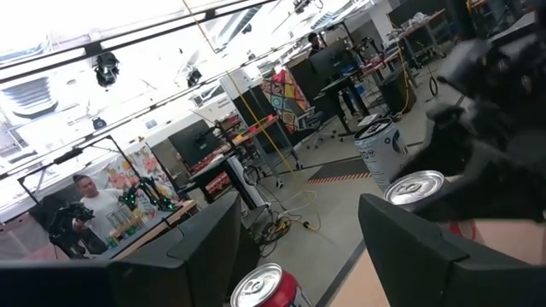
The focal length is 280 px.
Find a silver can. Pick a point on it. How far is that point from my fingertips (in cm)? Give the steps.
Where the fingertips would meet: at (301, 204), depth: about 11.0 cm
Silver can: at (380, 144), depth: about 34.5 cm
Forward = object depth - fingertip depth = 34.5 - 11.0 = 23.5 cm
Right of the fingertips: about 12.1 cm
Down from the fingertips: about -3.3 cm
Distance = sqrt(forward^2 + right^2 + down^2) = sqrt(23.5^2 + 12.1^2 + (-3.3)^2) = 26.6 cm
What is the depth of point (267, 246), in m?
2.87
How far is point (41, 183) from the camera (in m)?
2.98
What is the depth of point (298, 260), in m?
2.32
